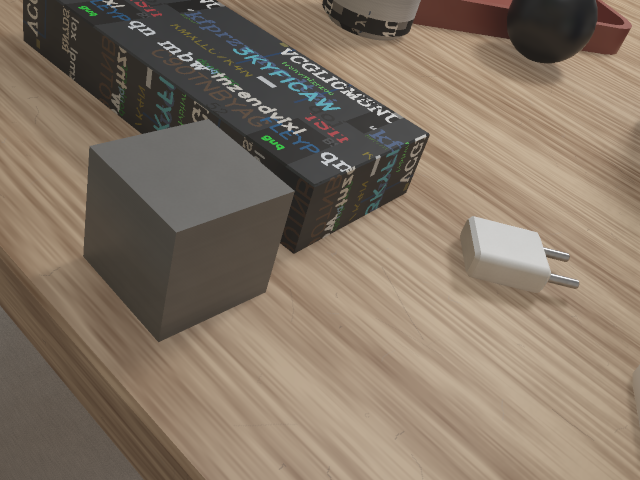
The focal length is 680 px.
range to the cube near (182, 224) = 20.5 centimeters
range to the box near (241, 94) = 30.3 centimeters
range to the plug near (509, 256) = 29.8 centimeters
